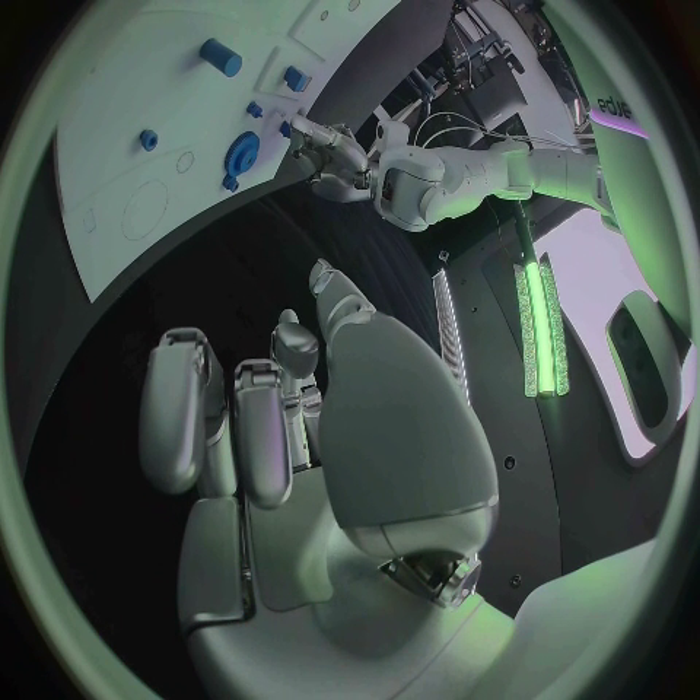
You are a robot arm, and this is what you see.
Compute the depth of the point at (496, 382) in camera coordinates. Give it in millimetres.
Around 1310 mm
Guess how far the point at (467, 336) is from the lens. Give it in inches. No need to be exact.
Around 71 in
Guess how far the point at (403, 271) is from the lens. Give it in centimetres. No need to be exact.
Around 189 cm
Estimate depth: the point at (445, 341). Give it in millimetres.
Around 2040 mm
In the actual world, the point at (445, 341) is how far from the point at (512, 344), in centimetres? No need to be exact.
Around 77 cm
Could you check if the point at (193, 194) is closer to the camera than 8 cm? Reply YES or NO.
NO
